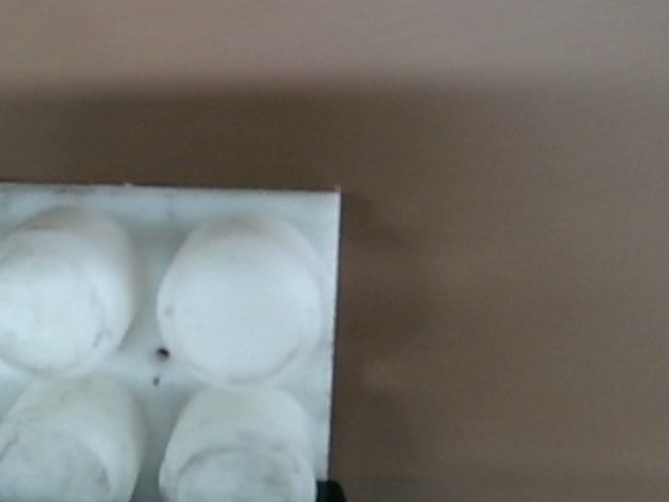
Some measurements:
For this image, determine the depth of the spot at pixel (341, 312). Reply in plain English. The distance from the camera to the spot at pixel (341, 312) is 15.2 cm.
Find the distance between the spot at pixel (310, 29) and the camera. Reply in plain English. The z-distance from the camera to the spot at pixel (310, 29) is 13.8 cm.
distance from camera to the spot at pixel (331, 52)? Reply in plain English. The spot at pixel (331, 52) sits 13.9 cm from the camera.
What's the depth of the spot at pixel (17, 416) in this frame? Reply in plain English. The estimated depth of the spot at pixel (17, 416) from the camera is 13.5 cm.
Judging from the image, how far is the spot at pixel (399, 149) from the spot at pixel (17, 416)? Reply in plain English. Going straight from the spot at pixel (399, 149) to the spot at pixel (17, 416) covers 8.2 cm.
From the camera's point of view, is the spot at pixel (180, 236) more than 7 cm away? yes
